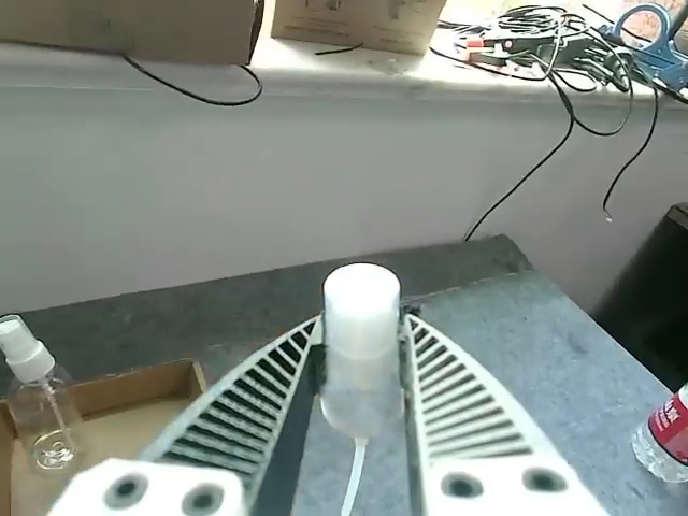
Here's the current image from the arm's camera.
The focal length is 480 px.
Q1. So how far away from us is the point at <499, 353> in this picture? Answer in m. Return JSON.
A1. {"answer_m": 0.585}

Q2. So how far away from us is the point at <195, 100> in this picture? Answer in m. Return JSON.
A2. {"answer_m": 0.426}

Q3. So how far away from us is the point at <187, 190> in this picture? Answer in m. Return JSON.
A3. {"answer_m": 0.479}

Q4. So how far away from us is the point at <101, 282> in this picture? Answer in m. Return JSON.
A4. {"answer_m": 0.501}

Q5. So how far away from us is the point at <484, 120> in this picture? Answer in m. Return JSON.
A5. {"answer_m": 0.617}

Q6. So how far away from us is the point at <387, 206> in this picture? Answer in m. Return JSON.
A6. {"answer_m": 0.633}

